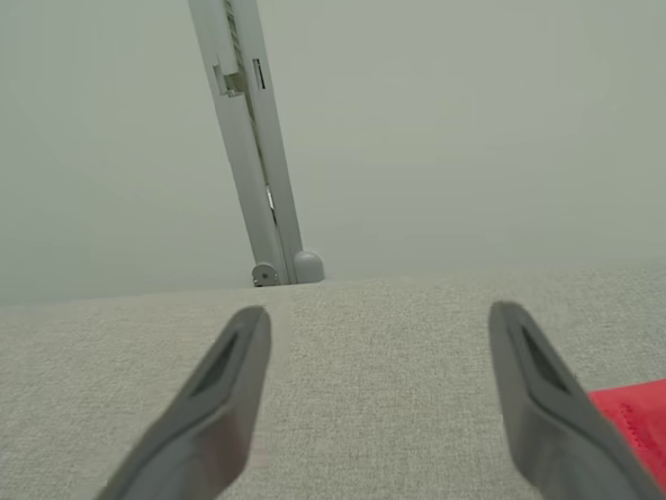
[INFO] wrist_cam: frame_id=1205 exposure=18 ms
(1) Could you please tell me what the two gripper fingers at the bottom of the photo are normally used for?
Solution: Grasping and holding objects
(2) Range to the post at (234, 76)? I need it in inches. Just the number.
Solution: 26.7
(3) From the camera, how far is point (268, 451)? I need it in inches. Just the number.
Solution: 11.0
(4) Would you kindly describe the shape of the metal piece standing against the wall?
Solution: It is long, straight and narrow, and leans slightly to one side.
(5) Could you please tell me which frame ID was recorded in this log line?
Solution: The recorded frame ID is 1205.
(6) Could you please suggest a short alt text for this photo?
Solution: Gripper facing a textured surface and pale wall
